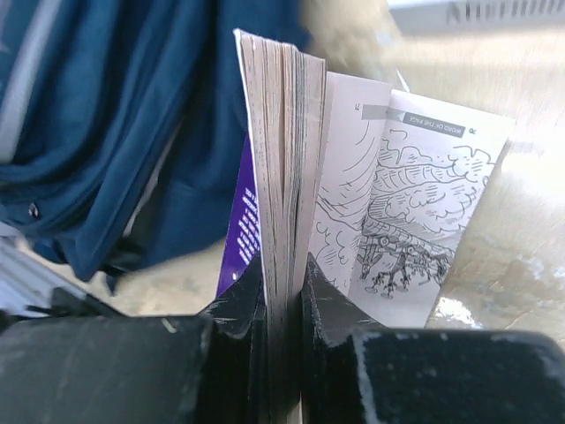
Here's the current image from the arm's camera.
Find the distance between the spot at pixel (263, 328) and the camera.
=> 2.8 in, roughly.
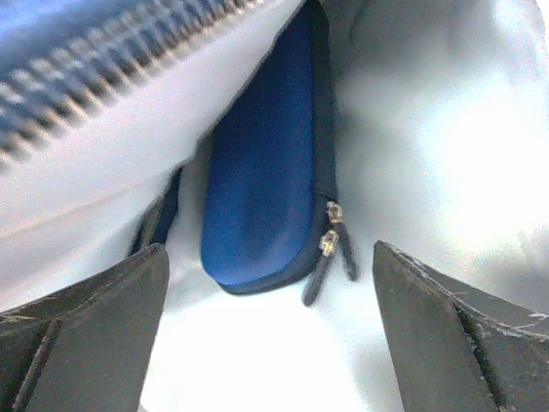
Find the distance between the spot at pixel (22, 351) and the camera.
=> 2.4 in, roughly.
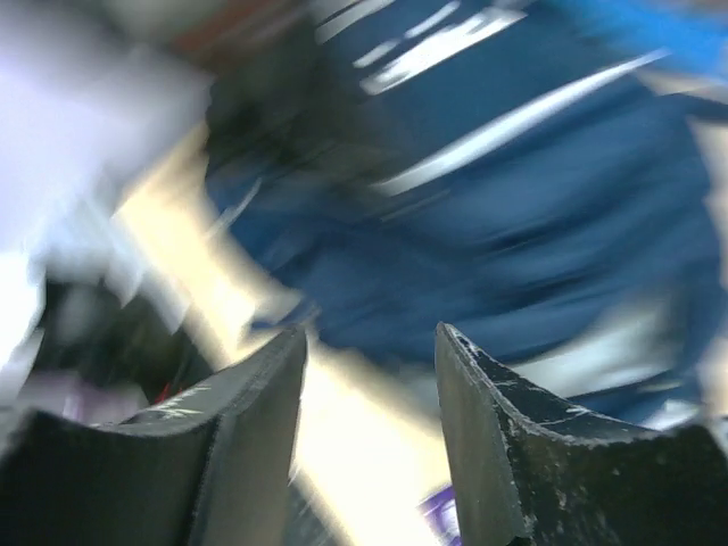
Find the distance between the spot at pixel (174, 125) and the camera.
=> 23.3 in, roughly.
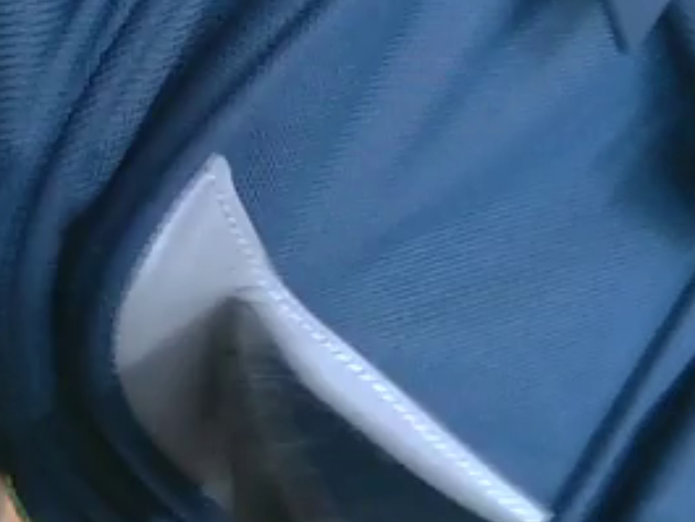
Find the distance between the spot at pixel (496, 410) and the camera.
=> 7.5 in, roughly.
